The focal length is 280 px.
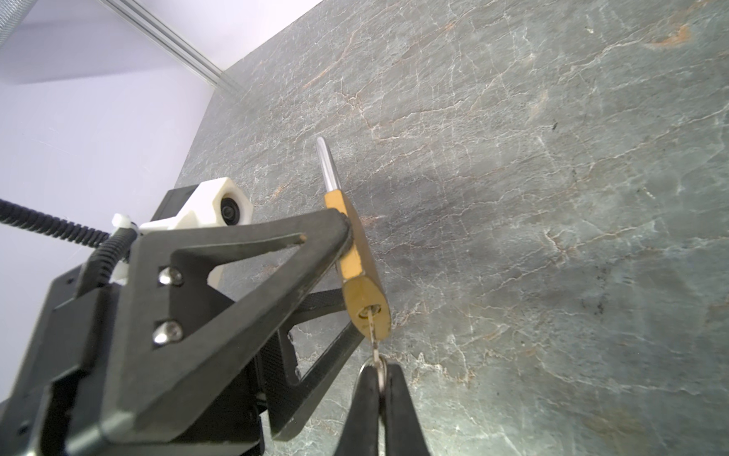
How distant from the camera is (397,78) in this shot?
304 mm

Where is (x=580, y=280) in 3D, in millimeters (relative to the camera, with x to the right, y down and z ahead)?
(122, 28, 151)

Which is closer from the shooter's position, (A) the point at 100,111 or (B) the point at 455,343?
(B) the point at 455,343

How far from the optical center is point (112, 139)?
616mm

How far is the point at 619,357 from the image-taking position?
132 mm

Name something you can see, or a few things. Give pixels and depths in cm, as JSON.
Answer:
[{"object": "keyway", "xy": [366, 312], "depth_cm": 11.6}]

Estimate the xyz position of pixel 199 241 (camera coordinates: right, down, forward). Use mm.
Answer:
(-66, 5, 117)

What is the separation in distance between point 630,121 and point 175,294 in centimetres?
24.9

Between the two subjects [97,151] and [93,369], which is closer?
[93,369]

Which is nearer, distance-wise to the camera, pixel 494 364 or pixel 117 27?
pixel 494 364

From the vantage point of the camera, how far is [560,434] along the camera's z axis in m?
0.14

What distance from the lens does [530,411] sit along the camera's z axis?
147mm

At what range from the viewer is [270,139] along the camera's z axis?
1.452 ft

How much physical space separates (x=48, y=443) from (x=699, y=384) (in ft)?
0.76

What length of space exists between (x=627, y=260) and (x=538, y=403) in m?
0.09

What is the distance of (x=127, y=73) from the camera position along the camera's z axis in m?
0.64

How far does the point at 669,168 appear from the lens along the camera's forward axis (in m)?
0.14

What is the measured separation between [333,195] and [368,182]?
0.15 meters
